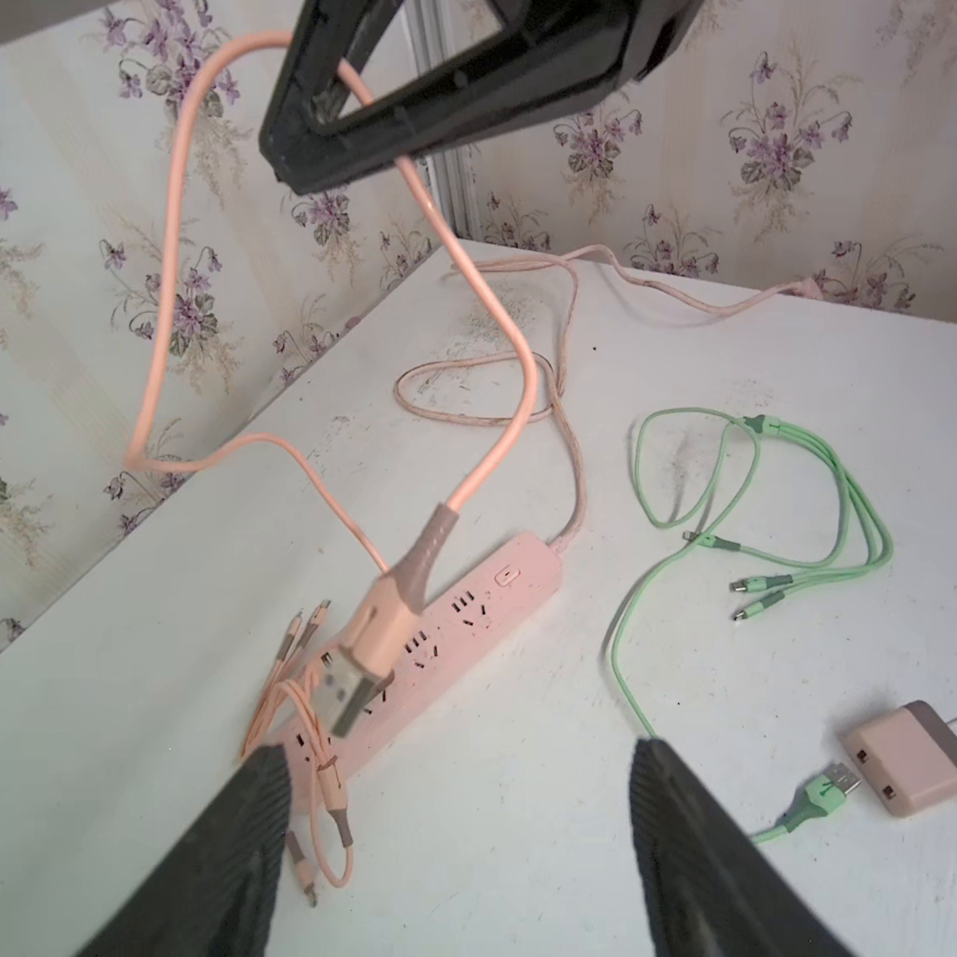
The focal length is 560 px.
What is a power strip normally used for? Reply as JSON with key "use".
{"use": "supplying mains power to several devices"}
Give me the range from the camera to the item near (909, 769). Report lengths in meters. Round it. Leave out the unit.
0.29
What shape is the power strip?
It is a long rectangular bar.
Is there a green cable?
Yes, there is.
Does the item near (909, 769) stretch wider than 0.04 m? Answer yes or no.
yes
